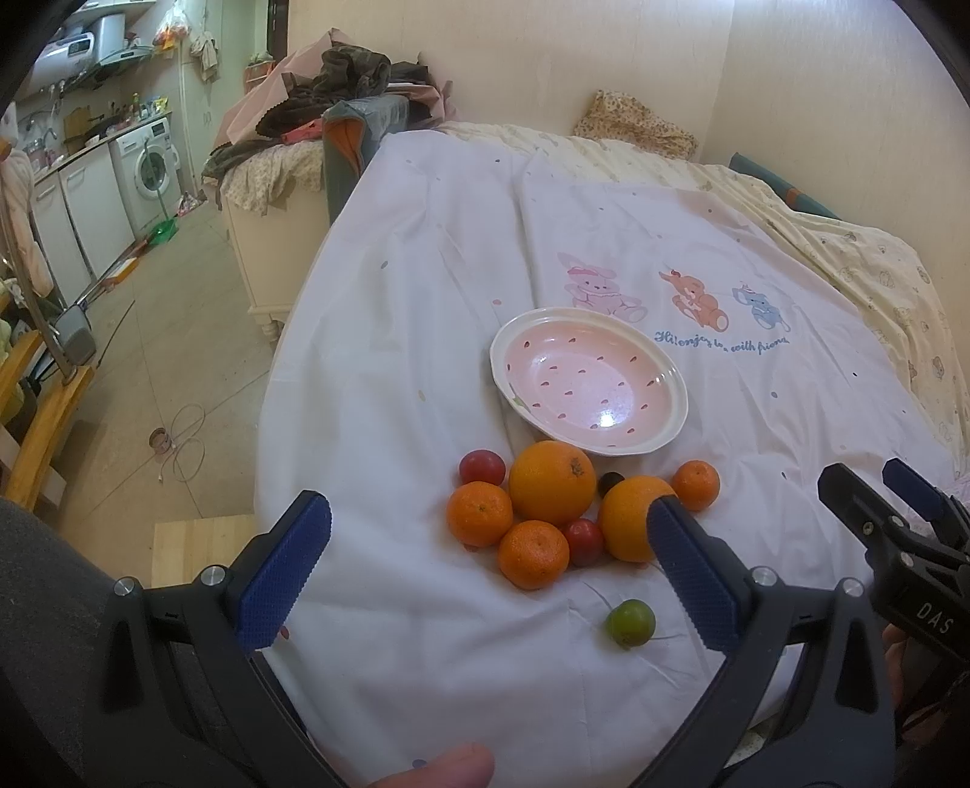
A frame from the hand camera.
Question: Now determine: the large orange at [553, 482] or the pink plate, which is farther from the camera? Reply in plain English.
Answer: The pink plate is the farther one.

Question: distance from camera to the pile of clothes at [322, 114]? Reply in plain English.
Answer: Looks like 0.605 meters.

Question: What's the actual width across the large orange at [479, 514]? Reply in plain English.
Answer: Somewhere near 0.042 meters.

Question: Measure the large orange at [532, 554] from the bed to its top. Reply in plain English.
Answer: It's 0.018 meters tall.

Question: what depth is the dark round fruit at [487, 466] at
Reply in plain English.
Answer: Roughly 0.260 meters from the viewpoint.

